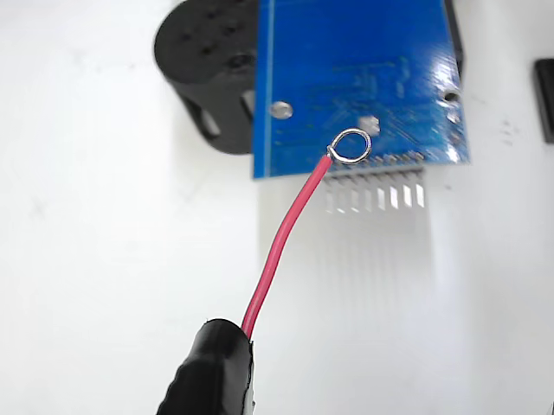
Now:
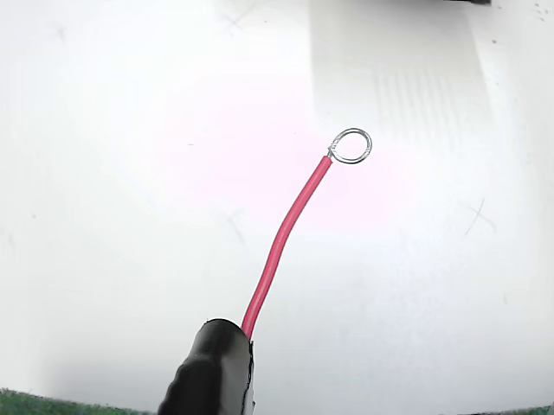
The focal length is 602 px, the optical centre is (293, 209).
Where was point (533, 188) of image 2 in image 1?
[474, 364]
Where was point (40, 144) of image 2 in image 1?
[37, 331]
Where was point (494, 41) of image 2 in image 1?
[452, 188]
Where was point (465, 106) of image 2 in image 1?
[411, 279]
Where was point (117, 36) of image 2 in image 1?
[85, 216]
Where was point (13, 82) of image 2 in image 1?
[6, 263]
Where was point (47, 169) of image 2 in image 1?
[46, 356]
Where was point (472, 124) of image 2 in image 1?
[416, 300]
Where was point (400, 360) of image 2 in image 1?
out of view
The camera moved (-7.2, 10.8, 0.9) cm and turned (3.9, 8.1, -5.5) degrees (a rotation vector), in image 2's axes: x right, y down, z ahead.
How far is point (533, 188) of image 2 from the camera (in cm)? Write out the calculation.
Match in image 1: (474, 364)
Lens distortion: too large to triangulate
Estimated depth ≈ 26.0 cm
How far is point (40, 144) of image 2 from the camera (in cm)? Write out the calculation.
Match in image 1: (37, 331)
Lens distortion: too large to triangulate
Estimated depth ≈ 27.5 cm
